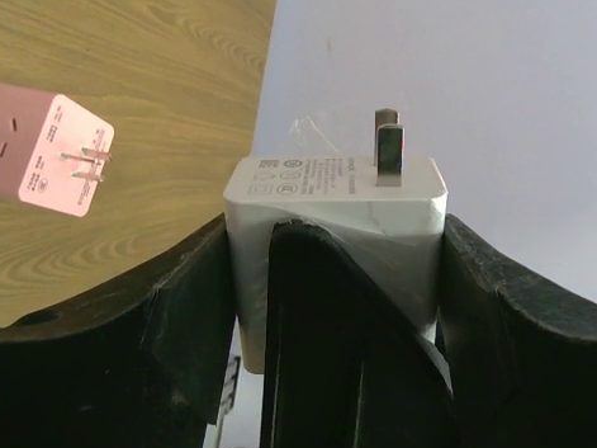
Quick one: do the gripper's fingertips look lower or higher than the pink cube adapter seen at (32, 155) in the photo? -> Lower
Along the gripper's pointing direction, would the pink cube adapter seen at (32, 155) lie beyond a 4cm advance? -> Yes
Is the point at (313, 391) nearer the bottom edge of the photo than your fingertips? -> Yes
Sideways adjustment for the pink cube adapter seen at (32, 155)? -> 6.3in to the left
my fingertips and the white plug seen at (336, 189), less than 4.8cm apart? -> Yes
